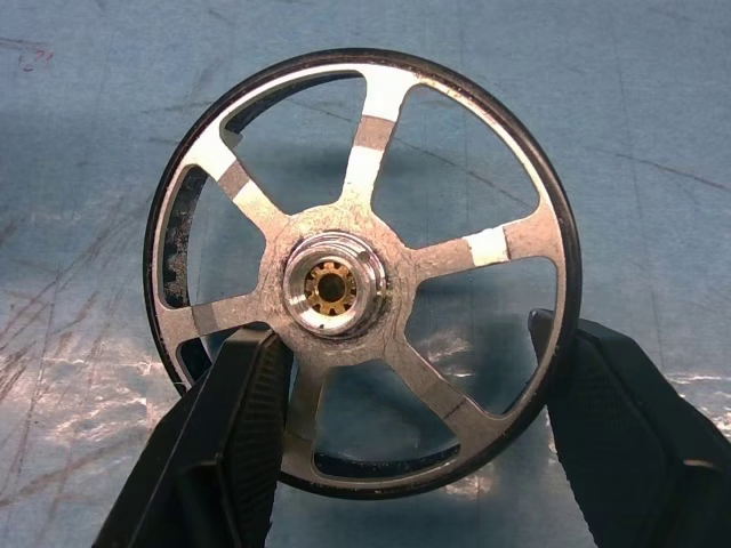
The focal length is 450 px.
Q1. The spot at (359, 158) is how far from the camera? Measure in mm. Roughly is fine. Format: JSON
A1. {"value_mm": 84}

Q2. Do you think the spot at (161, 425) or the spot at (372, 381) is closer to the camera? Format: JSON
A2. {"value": "spot at (161, 425)"}

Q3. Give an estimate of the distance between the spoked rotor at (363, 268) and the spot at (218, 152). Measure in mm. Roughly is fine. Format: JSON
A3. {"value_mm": 36}

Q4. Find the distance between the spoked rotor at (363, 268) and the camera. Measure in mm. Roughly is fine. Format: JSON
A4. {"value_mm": 83}

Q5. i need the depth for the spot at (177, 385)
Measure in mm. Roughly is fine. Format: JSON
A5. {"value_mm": 95}

